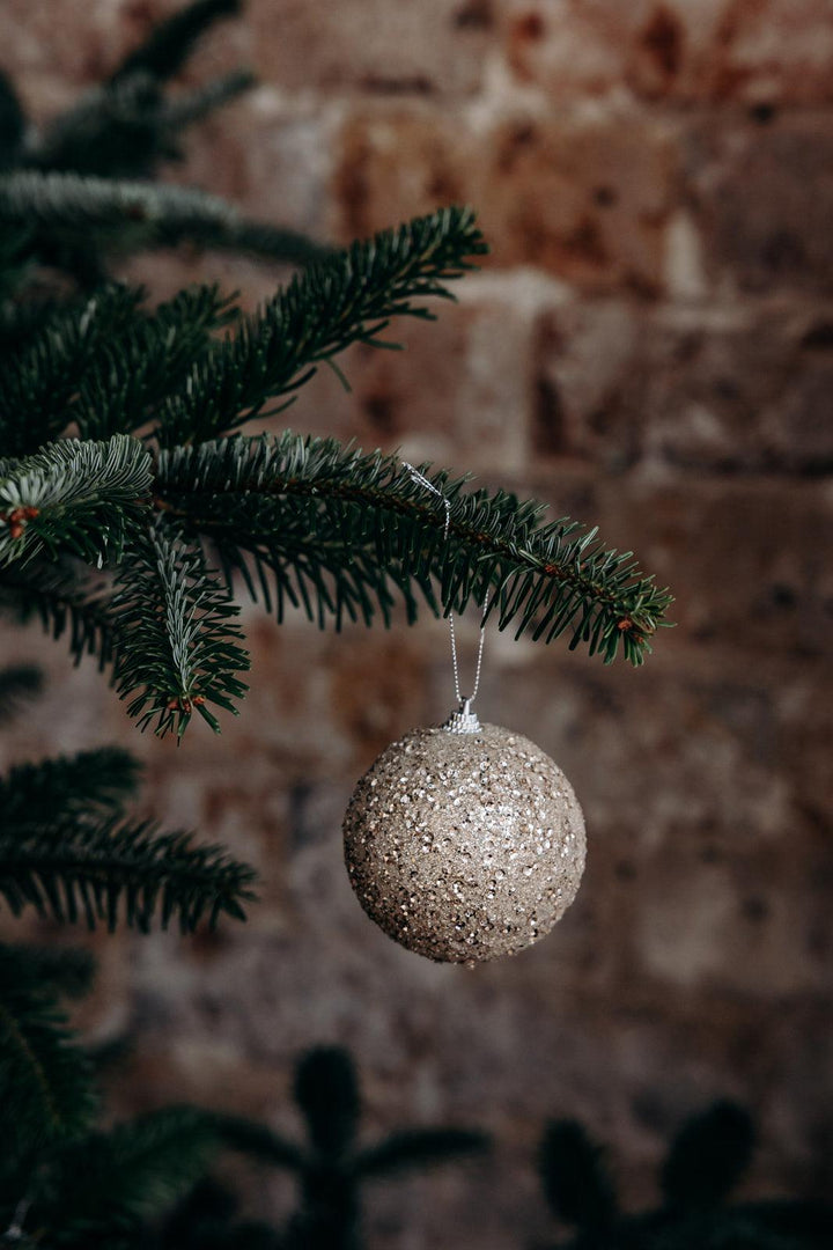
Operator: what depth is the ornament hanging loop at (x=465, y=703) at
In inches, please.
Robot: 16.2 in
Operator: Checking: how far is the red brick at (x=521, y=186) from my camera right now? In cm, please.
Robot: 78.4 cm
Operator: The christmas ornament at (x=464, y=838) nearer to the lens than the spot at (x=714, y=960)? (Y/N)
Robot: Y
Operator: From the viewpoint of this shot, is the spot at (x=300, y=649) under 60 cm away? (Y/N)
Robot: N
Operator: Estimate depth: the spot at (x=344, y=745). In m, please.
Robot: 0.839 m
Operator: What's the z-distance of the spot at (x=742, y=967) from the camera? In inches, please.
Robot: 31.6 in
